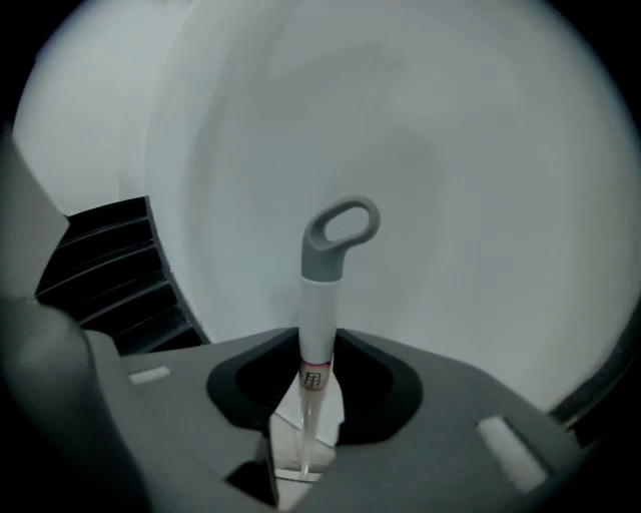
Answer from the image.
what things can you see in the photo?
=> a stick-like thing with a looped end, a grey gripper with black pads, a black ribbed part on the left and a big pale surface behind.
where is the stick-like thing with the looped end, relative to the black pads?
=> between the two black pads
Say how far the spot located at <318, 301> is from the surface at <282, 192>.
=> ~9.7 cm.
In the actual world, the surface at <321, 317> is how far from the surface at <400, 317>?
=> ~7.0 cm.
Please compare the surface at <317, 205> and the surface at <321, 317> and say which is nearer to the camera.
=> The surface at <321, 317>.
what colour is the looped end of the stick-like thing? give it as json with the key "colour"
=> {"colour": "grey"}
